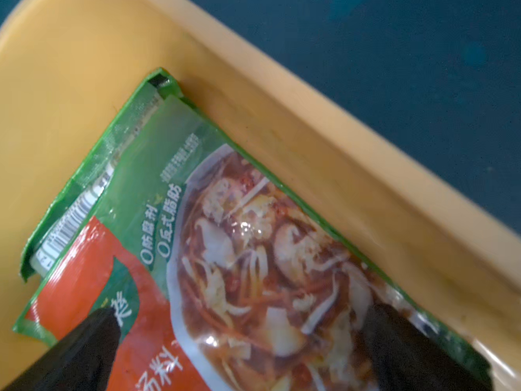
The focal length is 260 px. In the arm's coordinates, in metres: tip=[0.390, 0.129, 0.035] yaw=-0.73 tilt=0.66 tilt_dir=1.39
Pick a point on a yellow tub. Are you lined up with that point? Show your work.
Yellow tub: pixel (58, 53)
Where the gripper would land, going straight down: (257, 301)
Gap right in the image: about -0.061 m
Gap up in the image: about 0.092 m
Image right, in the arm's axes = (cos(yaw), sin(yaw)) = (cos(-0.73), sin(-0.73)) = (0.745, -0.667)
Image up, in the arm's axes = (-sin(yaw), cos(yaw)) = (0.667, 0.745)
Move = gap right * image right + gap up * image up = -0.061 * (0.745, -0.667) + 0.092 * (0.667, 0.745) = (0.016, 0.109) m
New position = tip + move = (0.390, 0.129) + (0.016, 0.109) = (0.406, 0.238) m
Distance to move = sqrt(0.016^2 + 0.109^2) = 0.110 m
Lined up (within 0.02 m)? 0.110 >= 0.02, so no
